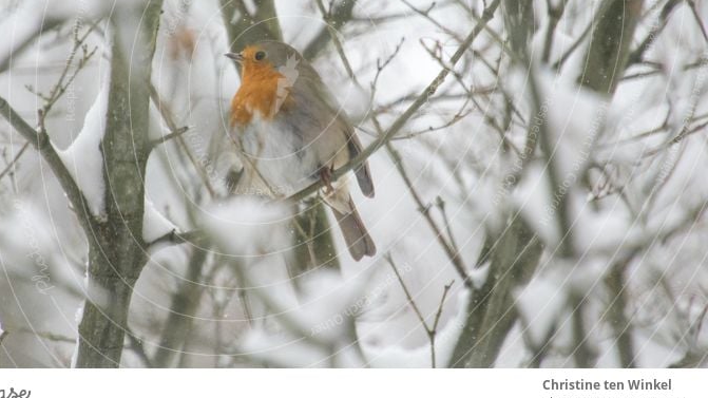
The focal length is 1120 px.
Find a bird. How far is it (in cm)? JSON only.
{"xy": [297, 136], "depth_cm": 61.3}
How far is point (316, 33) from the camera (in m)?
0.608
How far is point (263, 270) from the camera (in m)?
0.626
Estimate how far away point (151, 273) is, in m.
0.609
